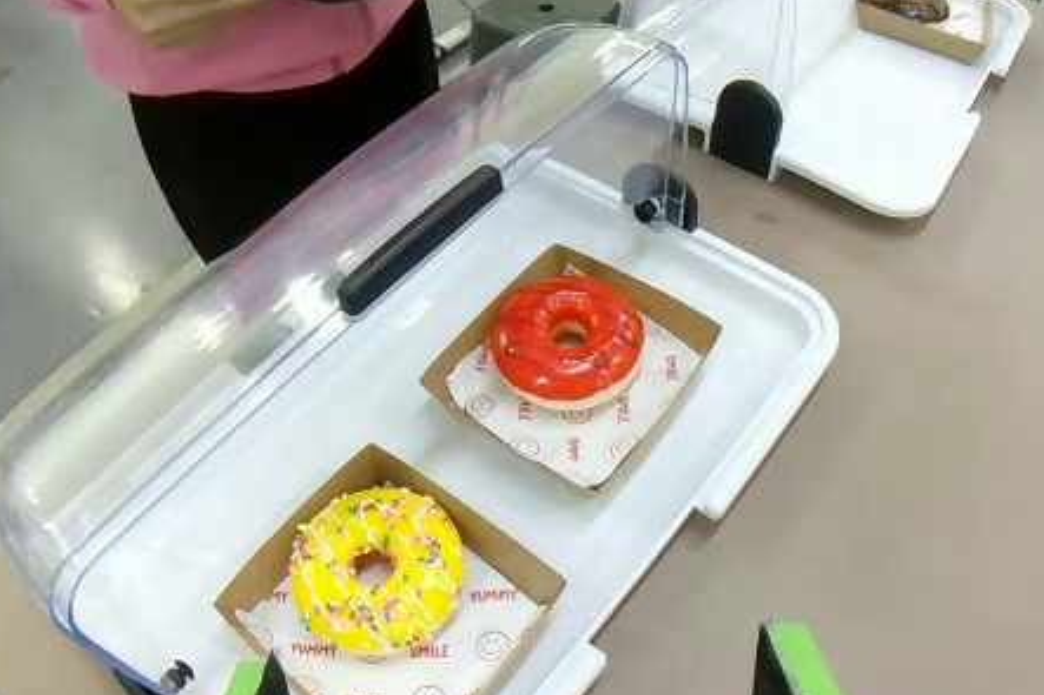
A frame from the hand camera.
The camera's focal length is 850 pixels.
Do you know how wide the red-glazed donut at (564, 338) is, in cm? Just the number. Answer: 9.0
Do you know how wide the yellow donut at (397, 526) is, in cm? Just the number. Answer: 9.2
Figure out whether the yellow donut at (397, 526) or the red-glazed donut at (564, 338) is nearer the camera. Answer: yellow donut
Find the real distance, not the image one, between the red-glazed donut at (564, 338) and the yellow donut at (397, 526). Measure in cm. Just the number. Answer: 16.2
